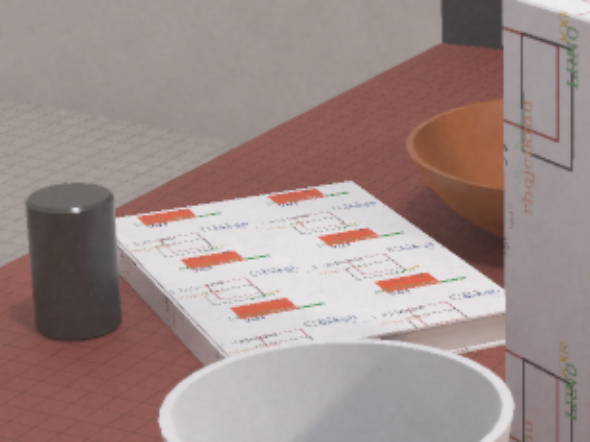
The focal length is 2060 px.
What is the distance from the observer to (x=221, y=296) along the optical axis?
791 millimetres

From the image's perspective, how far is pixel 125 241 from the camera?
2.808 ft

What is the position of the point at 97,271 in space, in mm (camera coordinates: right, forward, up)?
(-74, 784, -19)

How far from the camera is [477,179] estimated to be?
91.8 centimetres

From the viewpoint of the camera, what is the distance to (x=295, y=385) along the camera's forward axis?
0.576 meters

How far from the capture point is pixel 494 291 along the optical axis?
0.785 meters

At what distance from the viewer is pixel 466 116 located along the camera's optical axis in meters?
0.932

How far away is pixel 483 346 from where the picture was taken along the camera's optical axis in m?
0.767

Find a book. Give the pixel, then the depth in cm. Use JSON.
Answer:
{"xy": [304, 275], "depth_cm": 80.9}

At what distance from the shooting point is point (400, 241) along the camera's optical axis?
2.765 ft

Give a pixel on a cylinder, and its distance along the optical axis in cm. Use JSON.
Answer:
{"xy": [73, 262], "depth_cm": 78.0}
